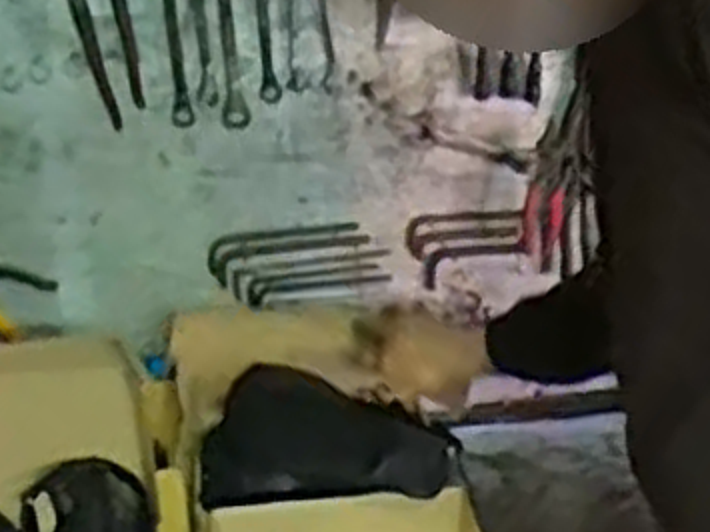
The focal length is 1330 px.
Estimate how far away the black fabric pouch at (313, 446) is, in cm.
141.9
